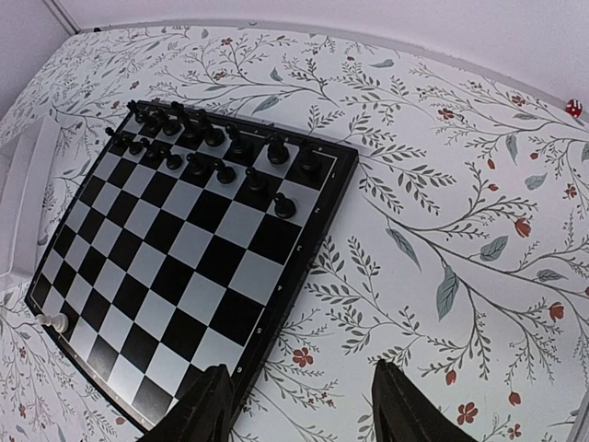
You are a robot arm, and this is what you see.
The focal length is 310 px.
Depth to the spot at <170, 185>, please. The estimated depth of the spot at <170, 185> from the camera is 27 centimetres.
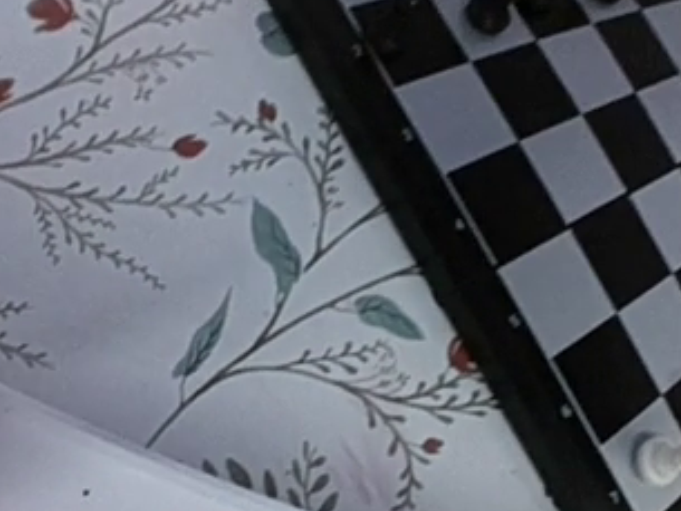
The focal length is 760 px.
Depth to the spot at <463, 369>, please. The estimated depth of the spot at <463, 369> from the camera is 23 centimetres.
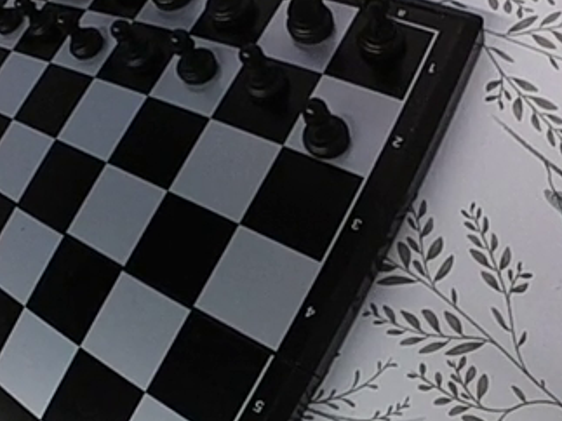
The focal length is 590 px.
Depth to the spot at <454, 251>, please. The estimated depth of the spot at <454, 251> from the camera is 19 centimetres.
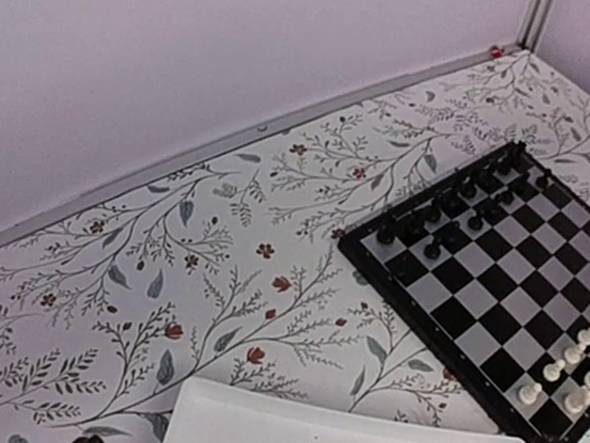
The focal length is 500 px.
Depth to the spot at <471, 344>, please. The estimated depth of the spot at <471, 344> from the camera is 40 centimetres.
